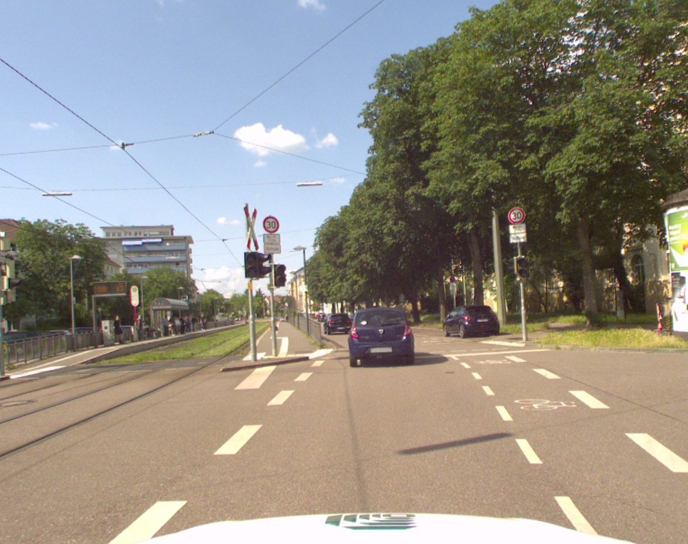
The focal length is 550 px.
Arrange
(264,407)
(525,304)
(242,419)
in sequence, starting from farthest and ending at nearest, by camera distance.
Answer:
(525,304) → (264,407) → (242,419)

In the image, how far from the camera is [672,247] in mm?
15585

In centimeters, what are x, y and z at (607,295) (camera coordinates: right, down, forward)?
(2469, 215, 5062)

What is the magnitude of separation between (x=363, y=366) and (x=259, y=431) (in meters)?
7.44

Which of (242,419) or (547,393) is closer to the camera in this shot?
(242,419)

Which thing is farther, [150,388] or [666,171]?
[666,171]

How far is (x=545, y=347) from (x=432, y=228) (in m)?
18.1

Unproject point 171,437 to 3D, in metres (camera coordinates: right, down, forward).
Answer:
(-2.14, 2.05, 6.84)

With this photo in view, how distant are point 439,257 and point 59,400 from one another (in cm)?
3242

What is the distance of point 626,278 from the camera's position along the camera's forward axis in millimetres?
39944

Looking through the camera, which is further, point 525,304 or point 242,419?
point 525,304

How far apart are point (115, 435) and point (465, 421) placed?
4.55 meters

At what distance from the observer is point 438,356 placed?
15.9 meters

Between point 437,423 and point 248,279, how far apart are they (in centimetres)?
982

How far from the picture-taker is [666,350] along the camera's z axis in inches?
538

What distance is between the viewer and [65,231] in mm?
59154

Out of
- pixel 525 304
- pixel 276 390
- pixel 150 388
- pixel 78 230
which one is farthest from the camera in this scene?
pixel 525 304

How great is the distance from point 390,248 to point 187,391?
1169 inches

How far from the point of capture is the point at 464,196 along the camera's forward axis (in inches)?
804

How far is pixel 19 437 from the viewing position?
739 centimetres

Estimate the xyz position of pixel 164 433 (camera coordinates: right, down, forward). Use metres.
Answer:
(-2.31, 2.07, 7.08)

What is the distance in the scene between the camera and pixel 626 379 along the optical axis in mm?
10041

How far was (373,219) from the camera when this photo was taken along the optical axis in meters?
32.2
